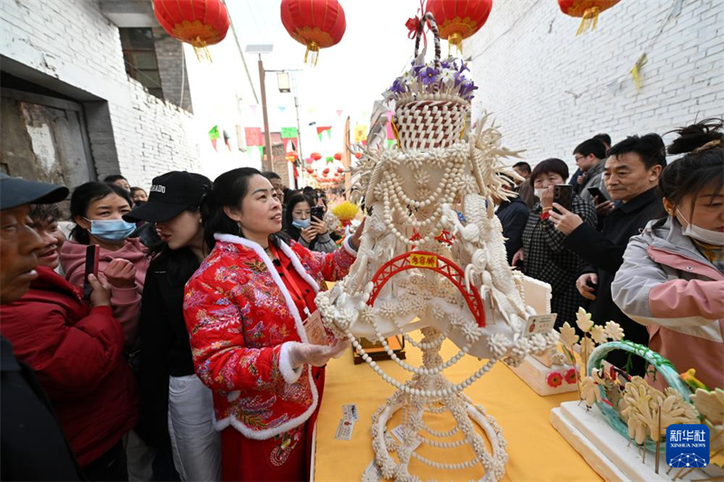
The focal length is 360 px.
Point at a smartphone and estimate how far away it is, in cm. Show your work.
Position in the image: (90, 268)
Endpoints: (86, 298), (93, 244)
Apparent size = √((93 - 86)² + (298 - 244)²) = 54 px
Actual size ≈ 15.5 cm
Depth = focal length × actual size / apparent size = 360 × 15.5 / 54 = 103.3 cm
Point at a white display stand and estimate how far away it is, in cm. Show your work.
Position in the image: (540, 376)
Endpoints: (505, 363), (576, 390)
Apparent size = √((576 - 505)² + (390 - 363)²) = 76 px
Actual size ≈ 22.2 cm
Depth = focal length × actual size / apparent size = 360 × 22.2 / 76 = 105.2 cm
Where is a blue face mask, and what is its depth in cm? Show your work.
Position in the image: (110, 229)
Endpoints: (90, 227), (135, 230)
Apparent size = √((135 - 90)² + (230 - 227)²) = 45 px
Actual size ≈ 14.1 cm
Depth = focal length × actual size / apparent size = 360 × 14.1 / 45 = 112.8 cm
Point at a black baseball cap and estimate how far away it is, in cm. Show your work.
Position in the image: (171, 196)
Endpoints: (126, 220), (207, 177)
Apparent size = √((207 - 126)² + (220 - 177)²) = 92 px
Actual size ≈ 25.4 cm
Depth = focal length × actual size / apparent size = 360 × 25.4 / 92 = 99.4 cm
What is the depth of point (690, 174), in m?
0.828
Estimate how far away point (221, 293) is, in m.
0.852
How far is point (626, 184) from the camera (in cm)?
118.6
